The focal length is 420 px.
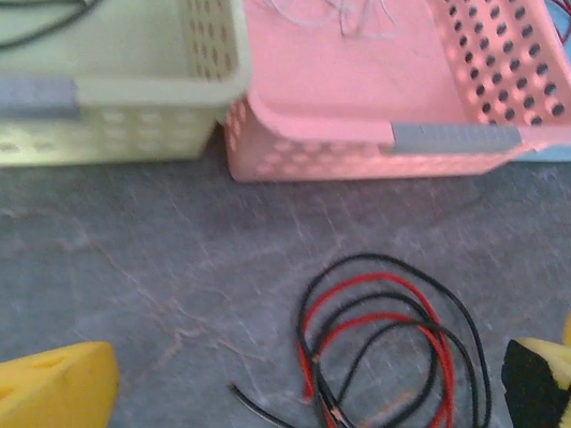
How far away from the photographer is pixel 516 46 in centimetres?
27.7

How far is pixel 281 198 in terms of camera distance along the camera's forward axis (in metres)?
0.252

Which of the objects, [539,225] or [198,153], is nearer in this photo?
[198,153]

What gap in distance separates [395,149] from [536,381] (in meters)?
0.129

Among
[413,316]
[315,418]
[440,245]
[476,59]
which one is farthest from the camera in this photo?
[476,59]

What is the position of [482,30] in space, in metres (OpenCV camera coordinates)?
(0.146, -0.136, 0.303)

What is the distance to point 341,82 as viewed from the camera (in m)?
0.291

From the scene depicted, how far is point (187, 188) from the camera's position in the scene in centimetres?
23.5

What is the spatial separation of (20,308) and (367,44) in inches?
10.81

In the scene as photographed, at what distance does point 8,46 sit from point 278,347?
21.1 centimetres

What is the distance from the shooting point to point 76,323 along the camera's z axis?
0.648 feet

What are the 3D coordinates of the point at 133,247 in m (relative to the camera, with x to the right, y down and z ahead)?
(-0.077, 0.017, 0.216)

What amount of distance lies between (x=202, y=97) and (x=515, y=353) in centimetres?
13.0

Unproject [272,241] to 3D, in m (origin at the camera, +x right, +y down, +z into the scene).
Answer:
(-0.007, 0.016, 0.242)

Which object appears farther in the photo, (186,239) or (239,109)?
(186,239)

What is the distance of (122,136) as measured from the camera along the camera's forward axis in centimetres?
19.3

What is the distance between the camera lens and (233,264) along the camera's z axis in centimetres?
23.0

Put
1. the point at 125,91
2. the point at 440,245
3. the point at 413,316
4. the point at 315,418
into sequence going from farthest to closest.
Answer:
1. the point at 440,245
2. the point at 413,316
3. the point at 315,418
4. the point at 125,91

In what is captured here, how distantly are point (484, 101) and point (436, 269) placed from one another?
133 millimetres

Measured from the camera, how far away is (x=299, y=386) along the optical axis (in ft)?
0.726

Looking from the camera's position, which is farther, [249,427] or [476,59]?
[476,59]

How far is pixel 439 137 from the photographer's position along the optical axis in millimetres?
194

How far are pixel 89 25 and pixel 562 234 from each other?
0.364 m
